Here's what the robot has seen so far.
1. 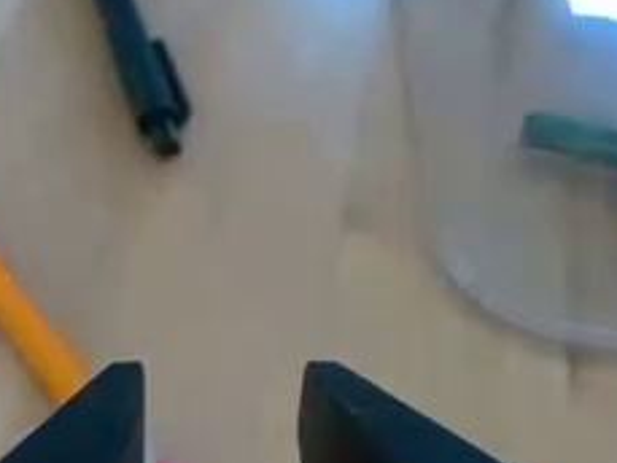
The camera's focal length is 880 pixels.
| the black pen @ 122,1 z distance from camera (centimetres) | 22.0 |
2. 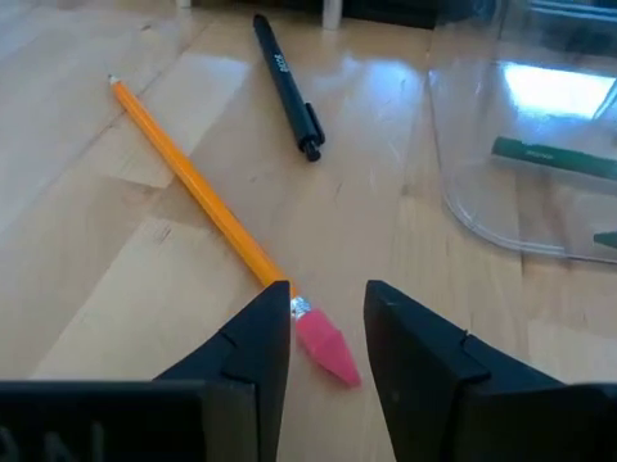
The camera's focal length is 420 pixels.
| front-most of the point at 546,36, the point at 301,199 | point at 301,199 |
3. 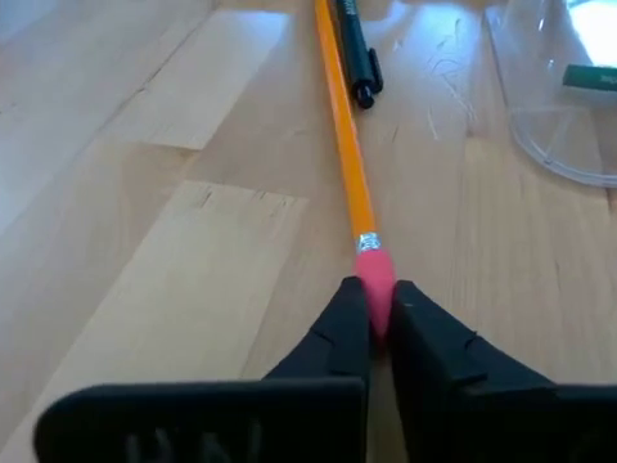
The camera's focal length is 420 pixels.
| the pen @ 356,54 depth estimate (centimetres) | 16.3 |
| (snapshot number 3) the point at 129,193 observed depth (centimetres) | 13.4 |
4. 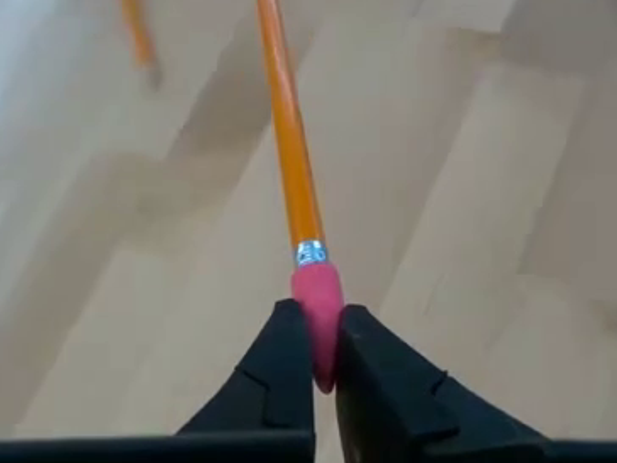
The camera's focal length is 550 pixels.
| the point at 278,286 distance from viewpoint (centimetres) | 26.0 |
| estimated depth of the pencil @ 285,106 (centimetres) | 14.4 |
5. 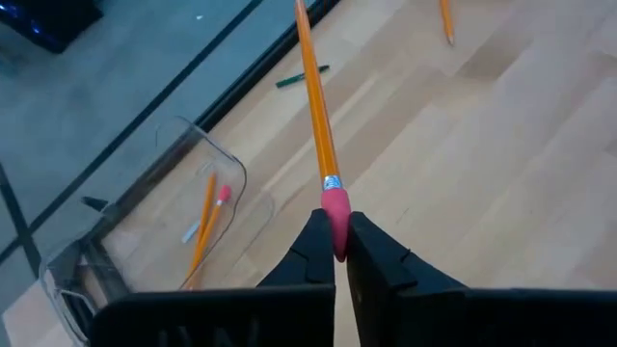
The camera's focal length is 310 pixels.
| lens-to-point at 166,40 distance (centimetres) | 206.0 |
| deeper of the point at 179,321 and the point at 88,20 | point at 88,20 |
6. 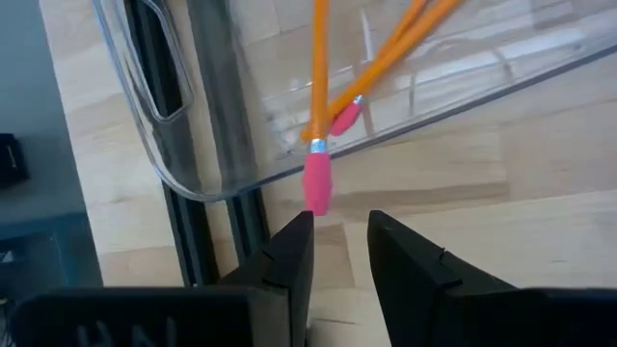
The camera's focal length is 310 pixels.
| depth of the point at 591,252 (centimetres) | 17.7 |
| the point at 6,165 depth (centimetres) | 158.5 |
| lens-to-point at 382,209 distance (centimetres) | 21.4 |
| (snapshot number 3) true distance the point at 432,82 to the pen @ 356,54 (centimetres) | 3.2 |
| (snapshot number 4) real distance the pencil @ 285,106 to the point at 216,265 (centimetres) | 14.2 |
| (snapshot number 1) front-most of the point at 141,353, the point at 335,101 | point at 141,353 |
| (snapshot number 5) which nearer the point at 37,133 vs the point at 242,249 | point at 242,249 |
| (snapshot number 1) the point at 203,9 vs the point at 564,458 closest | point at 564,458 |
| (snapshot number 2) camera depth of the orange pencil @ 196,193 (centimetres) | 16.6 |
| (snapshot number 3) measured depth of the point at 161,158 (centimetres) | 14.3 |
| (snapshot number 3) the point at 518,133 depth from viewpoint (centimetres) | 13.8 |
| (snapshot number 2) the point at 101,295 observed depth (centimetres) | 13.6 |
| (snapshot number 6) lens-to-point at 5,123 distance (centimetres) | 161.3 |
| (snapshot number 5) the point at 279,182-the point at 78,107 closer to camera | point at 279,182 |
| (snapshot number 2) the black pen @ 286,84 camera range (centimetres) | 21.4 |
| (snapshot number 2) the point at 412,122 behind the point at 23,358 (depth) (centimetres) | 9.4 |
